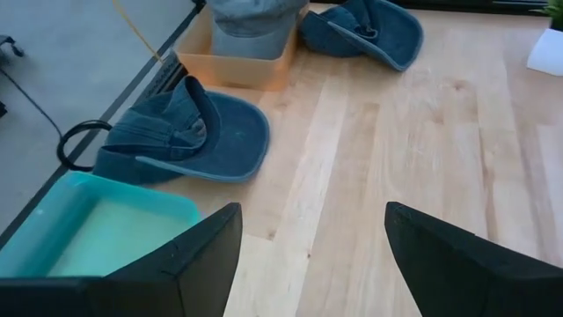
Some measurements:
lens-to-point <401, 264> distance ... 94 millimeters
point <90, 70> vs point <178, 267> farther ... Point <90, 70>
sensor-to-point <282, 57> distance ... 434 millimeters
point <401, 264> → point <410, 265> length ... 6 millimeters
